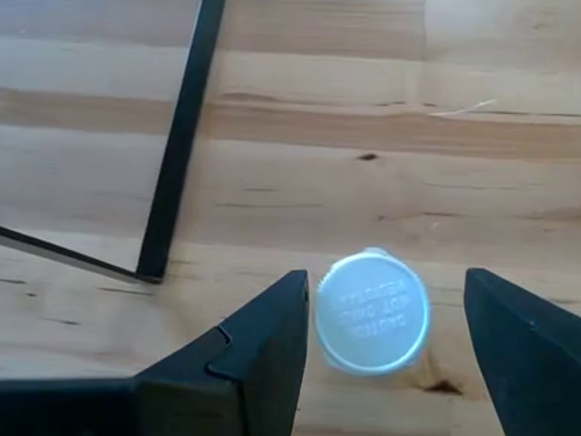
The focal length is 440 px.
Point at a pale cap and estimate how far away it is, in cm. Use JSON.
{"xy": [372, 311], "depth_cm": 9.9}
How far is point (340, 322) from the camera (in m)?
0.099
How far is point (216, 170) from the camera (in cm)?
18.1
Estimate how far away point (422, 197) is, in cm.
17.5
